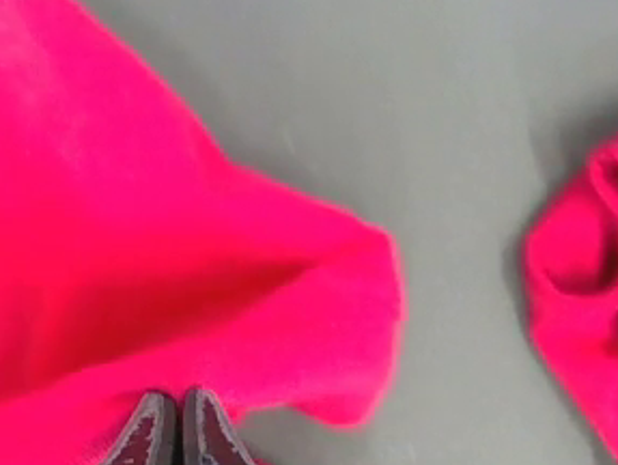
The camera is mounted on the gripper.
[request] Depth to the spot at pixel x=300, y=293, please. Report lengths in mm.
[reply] The depth is 224 mm.
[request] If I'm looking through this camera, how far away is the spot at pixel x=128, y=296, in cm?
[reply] Roughly 23.2 cm from the viewpoint.
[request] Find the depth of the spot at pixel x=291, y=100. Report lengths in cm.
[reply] About 25.2 cm from the camera.
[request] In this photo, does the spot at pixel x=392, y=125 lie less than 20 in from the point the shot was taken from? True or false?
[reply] True.
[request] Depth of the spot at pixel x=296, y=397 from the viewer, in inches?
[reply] Around 8.6 in.
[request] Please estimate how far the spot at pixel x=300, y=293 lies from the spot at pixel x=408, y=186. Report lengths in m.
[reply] Approximately 0.060 m.
